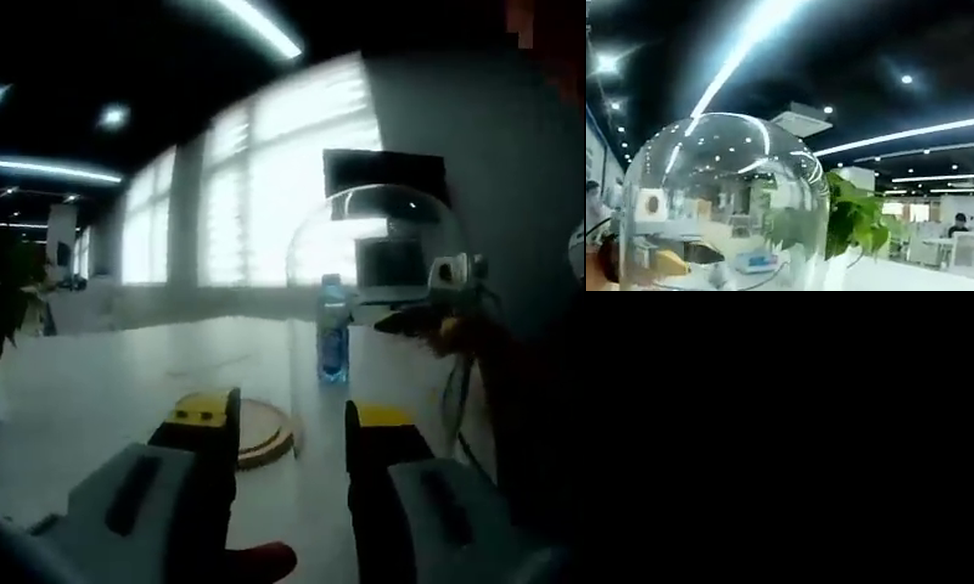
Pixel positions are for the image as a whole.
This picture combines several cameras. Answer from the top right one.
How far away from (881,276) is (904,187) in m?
5.430

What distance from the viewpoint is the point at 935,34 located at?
2.222 m

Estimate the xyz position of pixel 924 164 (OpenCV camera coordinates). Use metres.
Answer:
(3.132, 0.229, 5.078)

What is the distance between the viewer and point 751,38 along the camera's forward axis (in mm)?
2660

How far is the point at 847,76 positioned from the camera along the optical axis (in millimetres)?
3259

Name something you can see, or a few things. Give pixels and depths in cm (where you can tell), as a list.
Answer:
- clear glass dome cover (719, 227)
- potted plant (849, 221): 57.7 cm

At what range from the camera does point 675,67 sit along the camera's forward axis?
321.9 centimetres

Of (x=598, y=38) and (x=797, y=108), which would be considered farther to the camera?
(x=797, y=108)

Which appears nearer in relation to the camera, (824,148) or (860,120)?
(860,120)

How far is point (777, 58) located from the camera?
10.247 ft

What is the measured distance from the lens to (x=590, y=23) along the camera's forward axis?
7.280 feet

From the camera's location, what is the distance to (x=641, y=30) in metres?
2.523

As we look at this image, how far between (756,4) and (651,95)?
2.423 m

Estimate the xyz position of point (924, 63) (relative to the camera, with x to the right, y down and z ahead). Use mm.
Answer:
(1693, -1059, 2674)

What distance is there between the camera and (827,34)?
263.4cm

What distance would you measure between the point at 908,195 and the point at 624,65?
6.041 metres

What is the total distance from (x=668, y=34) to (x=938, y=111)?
369.8cm

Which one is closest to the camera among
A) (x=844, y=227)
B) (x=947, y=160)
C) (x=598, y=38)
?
(x=844, y=227)
